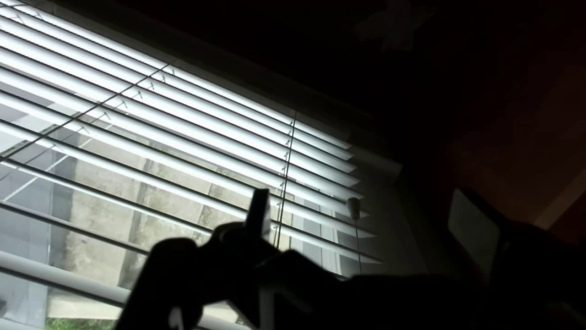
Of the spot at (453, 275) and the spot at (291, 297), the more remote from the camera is the spot at (453, 275).
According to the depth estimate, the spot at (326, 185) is 44.2 centimeters from the camera.
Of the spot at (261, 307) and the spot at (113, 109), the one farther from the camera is the spot at (113, 109).
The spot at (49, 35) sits 45.3 centimeters from the camera.
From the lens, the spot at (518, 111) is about 54.7 centimeters away.
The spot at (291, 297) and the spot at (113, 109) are 38.0 centimeters apart.
